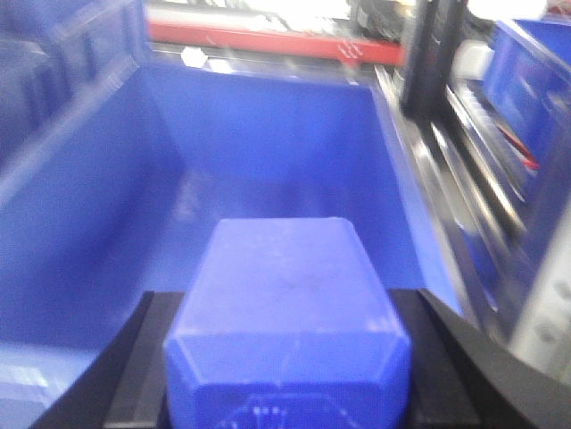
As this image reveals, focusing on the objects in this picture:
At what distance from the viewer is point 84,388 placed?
0.249ft

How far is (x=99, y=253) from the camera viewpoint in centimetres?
51.2

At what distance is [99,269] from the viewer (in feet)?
1.657

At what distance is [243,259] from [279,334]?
29 mm

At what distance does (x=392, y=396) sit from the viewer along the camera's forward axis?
7.0 cm

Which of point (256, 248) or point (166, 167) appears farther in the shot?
point (166, 167)

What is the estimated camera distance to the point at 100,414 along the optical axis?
7.0cm

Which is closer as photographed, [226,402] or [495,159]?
[226,402]

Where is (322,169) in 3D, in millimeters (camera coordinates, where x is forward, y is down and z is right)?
(677, -48, 58)

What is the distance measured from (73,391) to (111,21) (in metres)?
0.871

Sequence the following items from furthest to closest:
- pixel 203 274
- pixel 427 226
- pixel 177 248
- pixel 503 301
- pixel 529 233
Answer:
pixel 177 248, pixel 503 301, pixel 529 233, pixel 427 226, pixel 203 274

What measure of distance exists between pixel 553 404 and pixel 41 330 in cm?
43.4

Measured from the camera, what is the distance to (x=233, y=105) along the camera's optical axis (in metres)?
0.629

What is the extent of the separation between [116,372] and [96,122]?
1.517ft

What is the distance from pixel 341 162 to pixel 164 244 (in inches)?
11.28

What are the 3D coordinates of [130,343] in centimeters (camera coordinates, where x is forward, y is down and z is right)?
(8.8, 2.8, -3.0)

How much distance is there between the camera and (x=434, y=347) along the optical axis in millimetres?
89

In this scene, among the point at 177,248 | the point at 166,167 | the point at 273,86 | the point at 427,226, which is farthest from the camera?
the point at 166,167

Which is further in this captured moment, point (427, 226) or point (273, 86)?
point (273, 86)

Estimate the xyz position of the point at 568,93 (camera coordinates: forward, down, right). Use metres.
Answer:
(0.696, -0.167, 0.443)

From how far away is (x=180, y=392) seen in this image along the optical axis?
6.8 centimetres

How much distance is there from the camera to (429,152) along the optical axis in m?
0.848

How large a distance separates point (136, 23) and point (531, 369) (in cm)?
99.6
